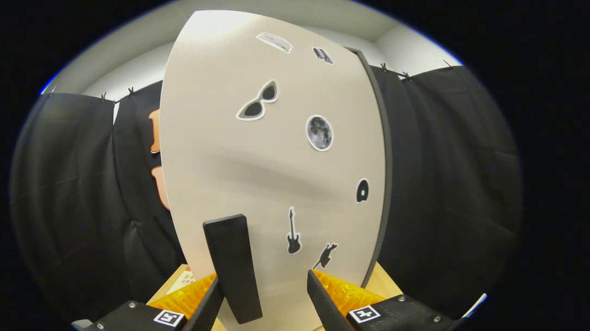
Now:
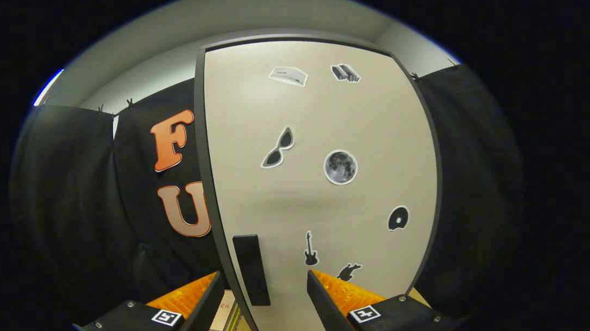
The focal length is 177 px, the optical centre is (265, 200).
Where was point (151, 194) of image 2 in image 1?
[146, 174]
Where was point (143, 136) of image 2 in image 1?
[142, 121]
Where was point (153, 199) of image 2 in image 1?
[146, 179]
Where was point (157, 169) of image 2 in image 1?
[153, 150]
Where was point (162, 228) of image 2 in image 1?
[154, 206]
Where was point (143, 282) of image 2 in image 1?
[133, 258]
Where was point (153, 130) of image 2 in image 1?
[151, 115]
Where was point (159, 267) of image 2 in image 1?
[148, 244]
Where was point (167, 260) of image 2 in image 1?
[156, 237]
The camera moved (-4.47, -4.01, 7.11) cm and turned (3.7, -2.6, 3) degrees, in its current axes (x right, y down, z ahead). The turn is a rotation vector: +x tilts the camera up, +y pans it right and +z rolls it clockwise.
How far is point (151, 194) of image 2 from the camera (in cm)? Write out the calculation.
Same point in image 1: (146, 174)
Lens distortion: too large to triangulate
Depth by eye ≈ 75.1 cm
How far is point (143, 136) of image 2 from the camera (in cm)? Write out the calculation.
Same point in image 1: (142, 121)
Lens distortion: too large to triangulate
Depth by eye ≈ 70.1 cm
